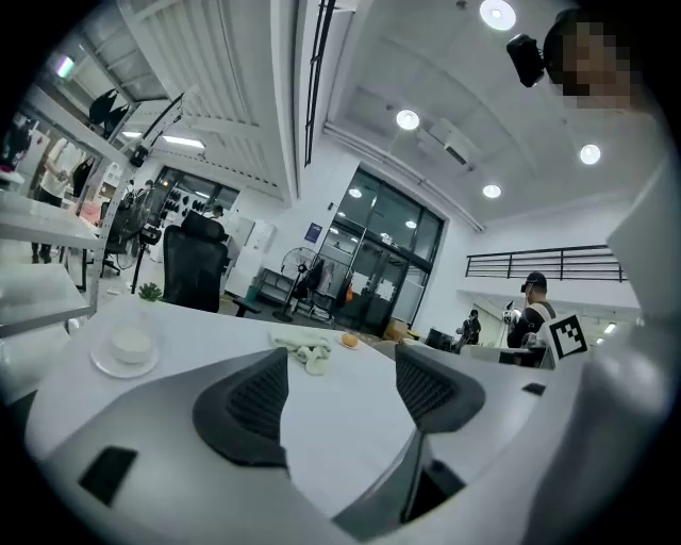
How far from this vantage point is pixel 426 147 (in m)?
3.275

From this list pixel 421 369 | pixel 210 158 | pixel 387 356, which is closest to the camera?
pixel 421 369

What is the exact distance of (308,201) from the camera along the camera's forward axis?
3703 mm

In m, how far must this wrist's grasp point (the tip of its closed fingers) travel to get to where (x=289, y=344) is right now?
0.479

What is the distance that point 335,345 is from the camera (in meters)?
0.759

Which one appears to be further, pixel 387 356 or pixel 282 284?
pixel 282 284

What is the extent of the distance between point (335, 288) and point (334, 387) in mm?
3633

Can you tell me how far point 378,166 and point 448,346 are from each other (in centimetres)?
543.4

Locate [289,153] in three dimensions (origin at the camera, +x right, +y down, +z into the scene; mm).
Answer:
(-752, -1738, 2009)

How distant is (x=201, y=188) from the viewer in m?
3.352

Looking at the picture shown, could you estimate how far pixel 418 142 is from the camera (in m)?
3.279

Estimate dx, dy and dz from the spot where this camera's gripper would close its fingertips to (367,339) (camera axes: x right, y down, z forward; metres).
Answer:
(0.650, 1.621, 3.629)

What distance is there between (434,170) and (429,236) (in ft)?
6.845

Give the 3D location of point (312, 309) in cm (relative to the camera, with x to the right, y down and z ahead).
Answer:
(-65.9, 88.5, 362.0)

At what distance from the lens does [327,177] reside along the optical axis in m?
3.823

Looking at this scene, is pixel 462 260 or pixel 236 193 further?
pixel 462 260

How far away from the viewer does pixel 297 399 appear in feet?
1.034

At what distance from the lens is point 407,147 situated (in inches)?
145.29

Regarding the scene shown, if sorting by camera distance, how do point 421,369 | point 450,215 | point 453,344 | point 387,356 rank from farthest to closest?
point 450,215 → point 453,344 → point 387,356 → point 421,369

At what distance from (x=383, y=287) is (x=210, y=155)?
5.602 m

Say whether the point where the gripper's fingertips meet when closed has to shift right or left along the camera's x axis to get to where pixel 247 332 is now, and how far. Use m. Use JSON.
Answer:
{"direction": "left", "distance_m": 0.351}

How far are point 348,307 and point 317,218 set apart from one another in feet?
7.778

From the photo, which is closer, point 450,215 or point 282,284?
point 282,284

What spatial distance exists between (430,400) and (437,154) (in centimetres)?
520.5

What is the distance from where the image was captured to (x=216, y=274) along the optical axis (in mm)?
1033

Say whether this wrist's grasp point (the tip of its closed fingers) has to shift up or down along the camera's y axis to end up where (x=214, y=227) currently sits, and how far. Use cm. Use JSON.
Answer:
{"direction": "up", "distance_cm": 38.0}

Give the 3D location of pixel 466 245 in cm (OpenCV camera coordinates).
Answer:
(438.0, -89.6, 472.6)
